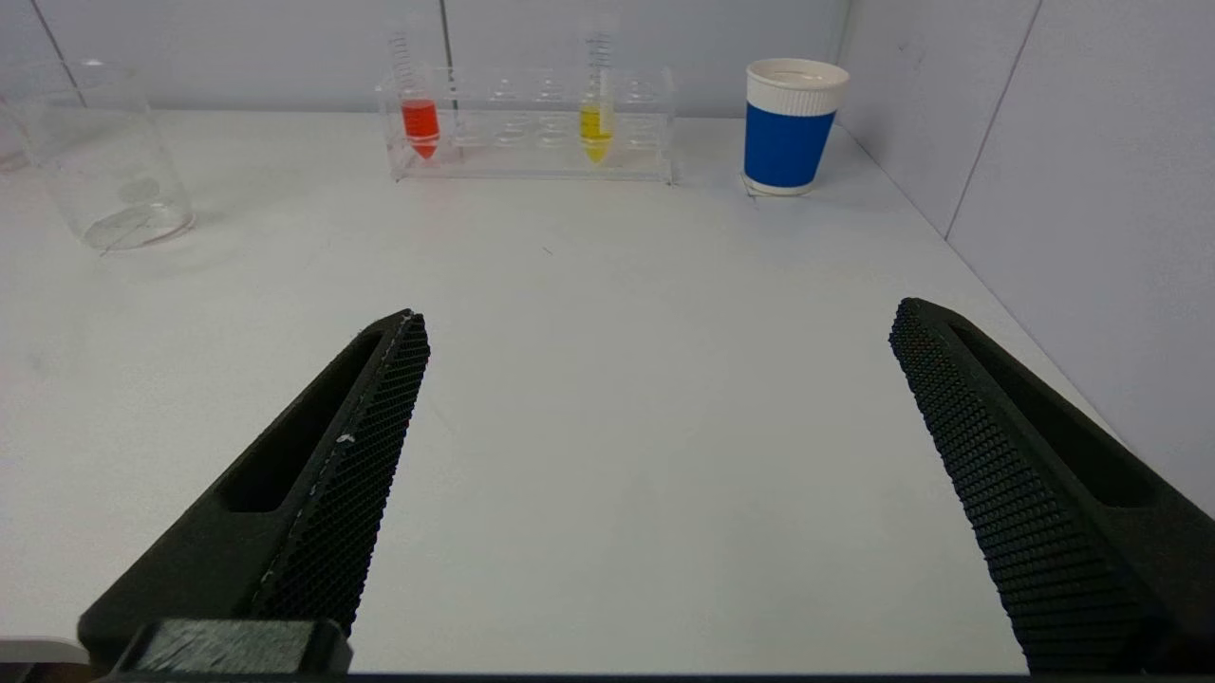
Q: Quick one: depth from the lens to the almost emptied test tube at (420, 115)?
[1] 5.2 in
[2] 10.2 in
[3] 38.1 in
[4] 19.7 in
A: [4] 19.7 in
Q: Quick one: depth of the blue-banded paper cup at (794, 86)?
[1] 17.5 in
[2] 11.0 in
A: [1] 17.5 in
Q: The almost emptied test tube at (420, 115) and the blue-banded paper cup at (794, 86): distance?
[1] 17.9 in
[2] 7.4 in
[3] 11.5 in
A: [3] 11.5 in
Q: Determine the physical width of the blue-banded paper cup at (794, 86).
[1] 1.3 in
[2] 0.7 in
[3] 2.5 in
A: [3] 2.5 in
